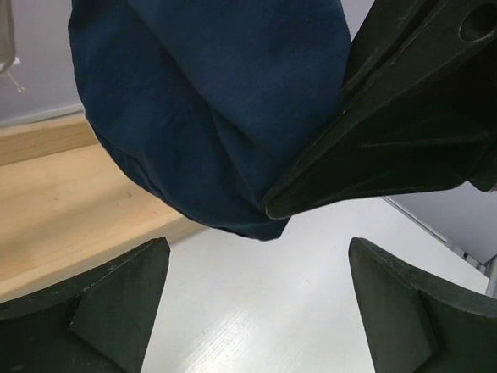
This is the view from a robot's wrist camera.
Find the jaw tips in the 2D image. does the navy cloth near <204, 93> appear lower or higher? Higher
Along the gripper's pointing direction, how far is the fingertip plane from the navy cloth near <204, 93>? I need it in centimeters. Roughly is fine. Approx. 2 centimeters
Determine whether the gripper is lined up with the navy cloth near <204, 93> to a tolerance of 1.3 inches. No
